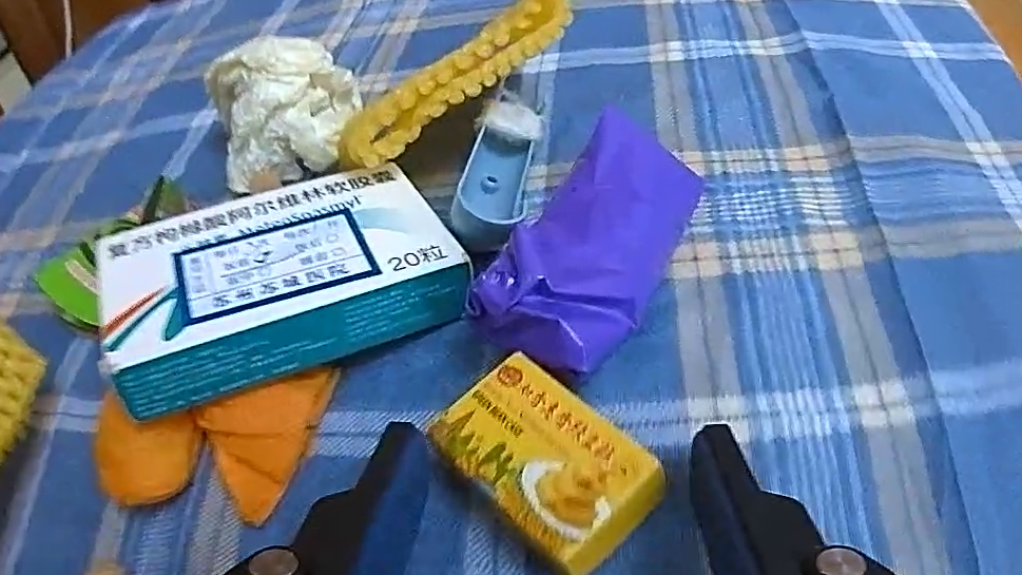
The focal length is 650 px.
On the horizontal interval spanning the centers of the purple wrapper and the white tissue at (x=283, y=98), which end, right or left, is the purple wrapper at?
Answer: Right
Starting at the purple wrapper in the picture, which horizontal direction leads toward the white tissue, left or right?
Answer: Left
